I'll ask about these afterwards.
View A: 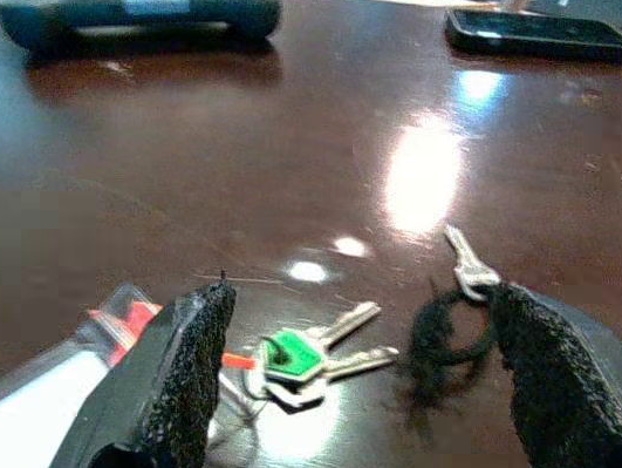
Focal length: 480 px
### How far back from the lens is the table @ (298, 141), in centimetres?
30.2

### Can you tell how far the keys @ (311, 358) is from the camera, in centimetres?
16.0

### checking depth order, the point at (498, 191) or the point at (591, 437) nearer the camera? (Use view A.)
point at (591, 437)

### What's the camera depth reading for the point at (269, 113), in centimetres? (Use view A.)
33.0

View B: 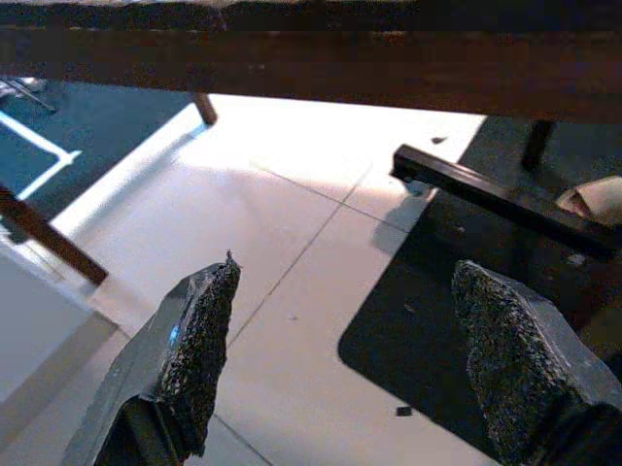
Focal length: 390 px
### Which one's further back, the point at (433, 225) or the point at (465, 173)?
point at (433, 225)

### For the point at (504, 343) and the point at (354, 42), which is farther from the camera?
point at (354, 42)

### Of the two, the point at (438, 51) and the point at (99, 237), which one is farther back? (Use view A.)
point at (438, 51)

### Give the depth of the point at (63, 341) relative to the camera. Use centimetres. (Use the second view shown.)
83.3

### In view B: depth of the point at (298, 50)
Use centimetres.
23.1

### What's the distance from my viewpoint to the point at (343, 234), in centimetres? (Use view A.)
22.4

